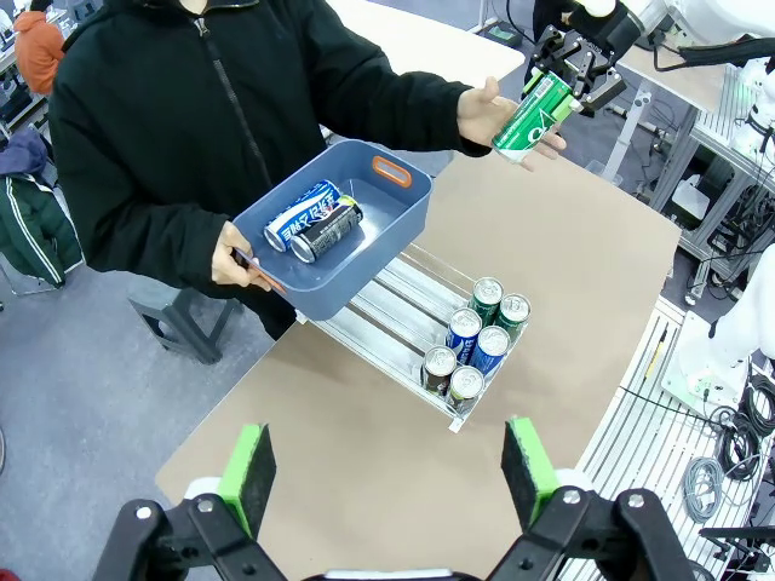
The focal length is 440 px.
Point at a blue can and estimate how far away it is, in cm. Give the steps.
Location: (464, 323)
Edges: (448, 330), (476, 339)
Span in pixels = sqrt((476 - 448)^2 + (339 - 330)^2) = 29 px
Physical span: about 4.6 cm
Distance = focal length * physical span / span in pixels = 440 * 4.6 / 29 = 69.8 cm
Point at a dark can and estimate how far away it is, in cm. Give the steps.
Location: (440, 363)
Edges: (423, 364), (450, 374)
Span in pixels = sqrt((450 - 423)^2 + (374 - 364)^2) = 29 px
Physical span: about 4.5 cm
Distance = focal length * physical span / span in pixels = 440 * 4.5 / 29 = 68.3 cm
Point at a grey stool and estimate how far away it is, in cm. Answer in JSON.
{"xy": [160, 303], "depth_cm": 143.1}
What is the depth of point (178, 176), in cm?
61.0
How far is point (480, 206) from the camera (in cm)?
97.8
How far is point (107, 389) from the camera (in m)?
1.69
